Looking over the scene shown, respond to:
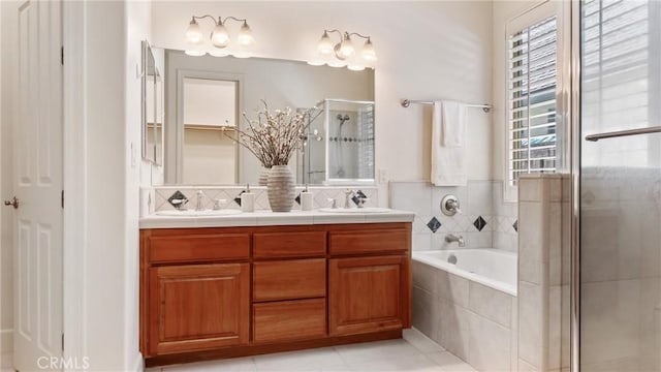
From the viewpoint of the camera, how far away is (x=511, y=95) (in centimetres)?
348

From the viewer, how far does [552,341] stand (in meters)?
1.92

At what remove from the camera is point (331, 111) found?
325 cm

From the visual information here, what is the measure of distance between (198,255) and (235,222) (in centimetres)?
26

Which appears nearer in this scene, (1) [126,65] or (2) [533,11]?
(1) [126,65]

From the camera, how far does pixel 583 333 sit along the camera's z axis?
6.30 ft

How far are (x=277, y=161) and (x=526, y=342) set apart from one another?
5.85ft

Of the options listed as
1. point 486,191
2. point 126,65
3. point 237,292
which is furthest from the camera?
point 486,191

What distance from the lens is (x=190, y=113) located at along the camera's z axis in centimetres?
299

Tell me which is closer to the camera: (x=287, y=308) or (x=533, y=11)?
(x=287, y=308)

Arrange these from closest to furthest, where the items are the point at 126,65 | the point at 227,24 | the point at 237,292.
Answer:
1. the point at 126,65
2. the point at 237,292
3. the point at 227,24

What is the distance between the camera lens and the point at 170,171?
9.64ft

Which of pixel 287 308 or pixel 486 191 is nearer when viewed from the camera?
pixel 287 308

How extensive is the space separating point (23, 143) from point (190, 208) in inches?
39.8

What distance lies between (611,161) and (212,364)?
224 centimetres

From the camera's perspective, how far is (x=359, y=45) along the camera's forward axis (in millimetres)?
3355

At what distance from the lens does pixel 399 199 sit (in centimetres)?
338

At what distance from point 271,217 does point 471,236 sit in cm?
184

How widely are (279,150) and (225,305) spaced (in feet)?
3.53

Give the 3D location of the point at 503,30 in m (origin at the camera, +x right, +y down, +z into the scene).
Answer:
(1.40, -1.26, 3.56)

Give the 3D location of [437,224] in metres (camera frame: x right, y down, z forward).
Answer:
(0.84, 0.31, 3.47)

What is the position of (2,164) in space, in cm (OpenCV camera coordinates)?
(-194, -13, 261)

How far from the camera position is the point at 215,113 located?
119 inches
